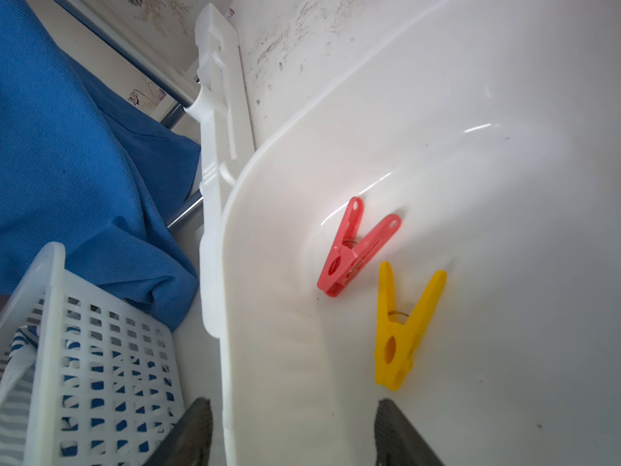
> Were the small yellow plastic clothespin at (398,337) moved across to the gripper's other side, would it appear left of the gripper in the image?
Yes
> Which side edge of the image, right or left, would the shallow translucent white plastic tub at (509,128) reach if pushed sideways along the longest route out?
Left
> If the small yellow plastic clothespin at (398,337) were slid right in the camera's view with the gripper held still, would the two get closer?
No
> Which of the red clothespin at (351,255) or the small yellow plastic clothespin at (398,337) has the larger y coordinate if y increases downward in the image?
The small yellow plastic clothespin
